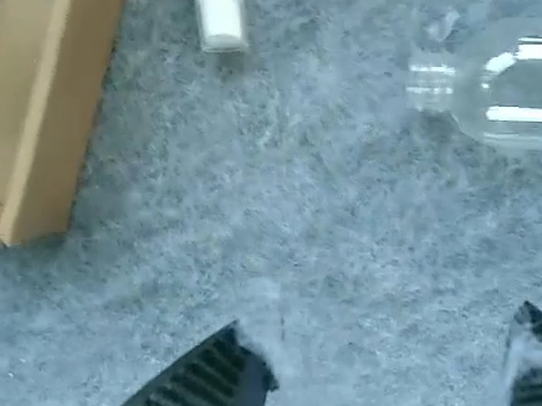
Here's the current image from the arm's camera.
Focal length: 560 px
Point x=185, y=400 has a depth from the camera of 3.9 in.
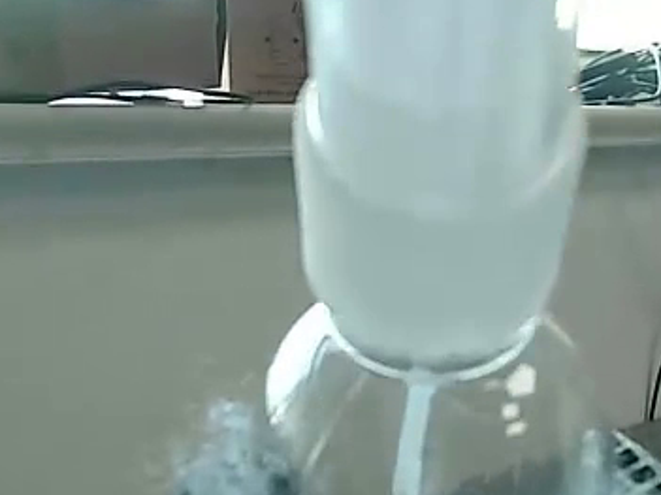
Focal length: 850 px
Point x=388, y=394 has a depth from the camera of 3.7 in.
